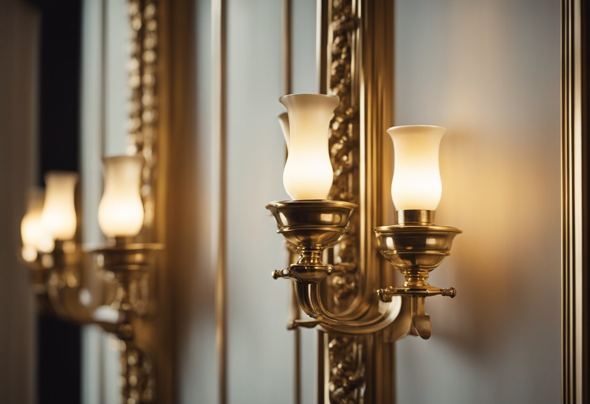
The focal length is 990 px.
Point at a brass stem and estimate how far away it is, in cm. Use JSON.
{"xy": [415, 217], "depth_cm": 119.1}
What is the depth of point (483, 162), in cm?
124.5
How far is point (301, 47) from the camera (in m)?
1.48
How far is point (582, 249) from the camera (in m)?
1.12
